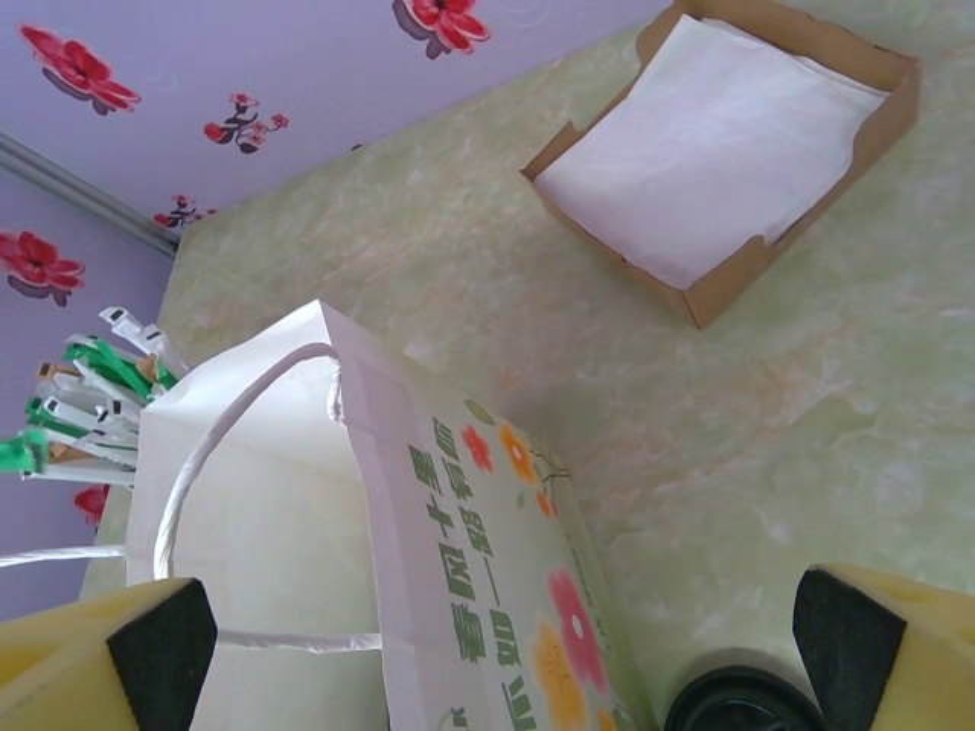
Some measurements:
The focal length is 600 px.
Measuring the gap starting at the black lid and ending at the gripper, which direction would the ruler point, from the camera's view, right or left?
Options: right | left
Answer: left
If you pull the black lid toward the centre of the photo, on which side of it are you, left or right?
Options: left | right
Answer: left
